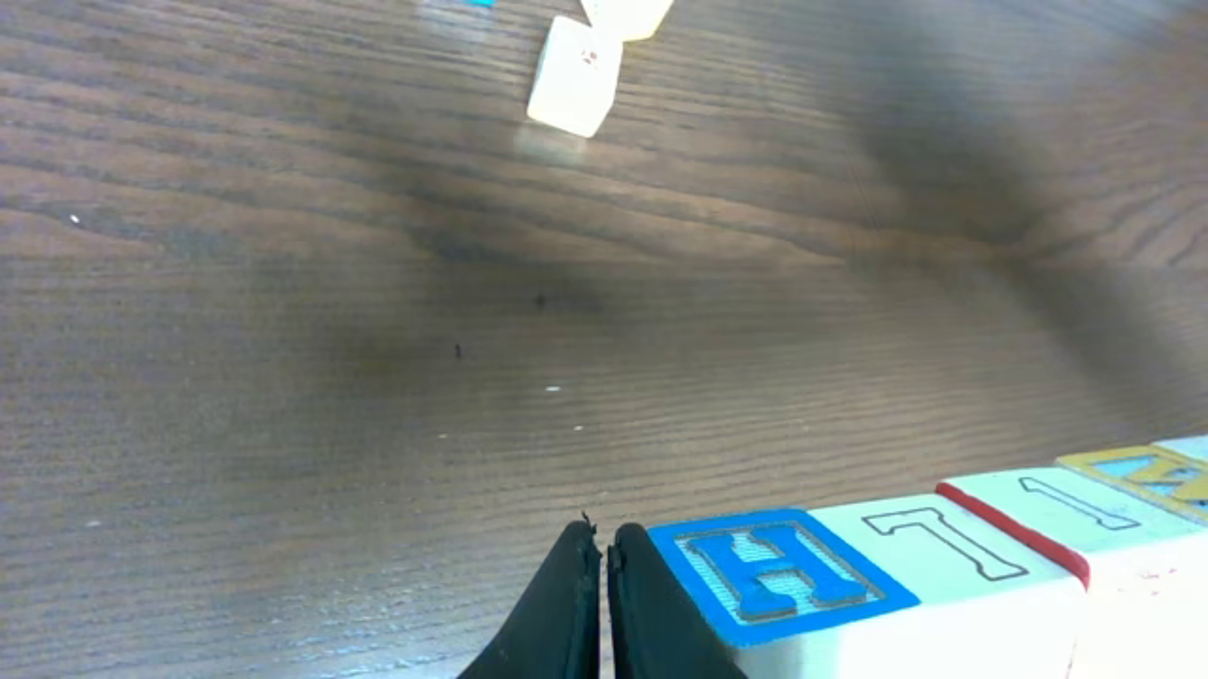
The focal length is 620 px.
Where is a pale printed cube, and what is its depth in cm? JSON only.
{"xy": [572, 97], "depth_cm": 24.4}
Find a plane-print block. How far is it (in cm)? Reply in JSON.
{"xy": [1122, 563], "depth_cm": 9.8}
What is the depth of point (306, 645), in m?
0.185
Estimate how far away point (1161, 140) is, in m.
0.447
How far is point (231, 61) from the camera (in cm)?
22.1
